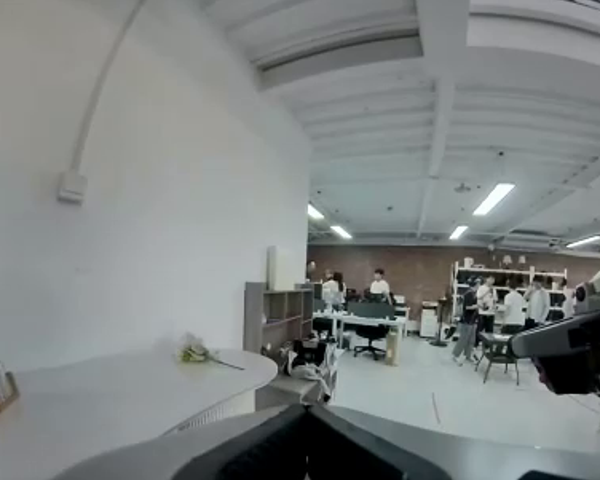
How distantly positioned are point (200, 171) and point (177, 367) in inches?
37.57

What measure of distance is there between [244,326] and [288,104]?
1.968 m

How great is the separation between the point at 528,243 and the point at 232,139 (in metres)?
6.359

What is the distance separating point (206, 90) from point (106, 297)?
119.4 cm

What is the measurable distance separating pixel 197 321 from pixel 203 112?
112.0cm

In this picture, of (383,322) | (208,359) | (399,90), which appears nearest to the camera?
(208,359)

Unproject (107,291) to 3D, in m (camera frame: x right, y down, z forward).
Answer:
(-0.708, 0.158, 0.736)

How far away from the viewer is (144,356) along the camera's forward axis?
742 millimetres

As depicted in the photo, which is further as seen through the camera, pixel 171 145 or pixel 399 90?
pixel 399 90

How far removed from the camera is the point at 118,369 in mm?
597

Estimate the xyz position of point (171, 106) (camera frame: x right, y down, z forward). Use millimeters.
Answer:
(-607, -664, 1051)

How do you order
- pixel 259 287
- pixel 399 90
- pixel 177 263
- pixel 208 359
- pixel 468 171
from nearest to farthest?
pixel 208 359 → pixel 177 263 → pixel 259 287 → pixel 399 90 → pixel 468 171

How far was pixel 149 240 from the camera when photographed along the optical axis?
0.928 m

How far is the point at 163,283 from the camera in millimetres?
970

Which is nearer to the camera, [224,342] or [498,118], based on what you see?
[224,342]

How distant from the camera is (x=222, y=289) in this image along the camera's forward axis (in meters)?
1.318

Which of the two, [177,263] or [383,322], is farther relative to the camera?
[383,322]

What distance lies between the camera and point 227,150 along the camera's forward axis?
1427 mm

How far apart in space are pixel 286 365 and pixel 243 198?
1.132 m

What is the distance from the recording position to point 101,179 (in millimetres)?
754

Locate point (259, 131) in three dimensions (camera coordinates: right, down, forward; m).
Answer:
(-0.297, -0.806, 1.750)

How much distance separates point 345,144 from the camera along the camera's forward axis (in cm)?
276.4

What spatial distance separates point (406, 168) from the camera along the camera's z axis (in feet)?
10.153
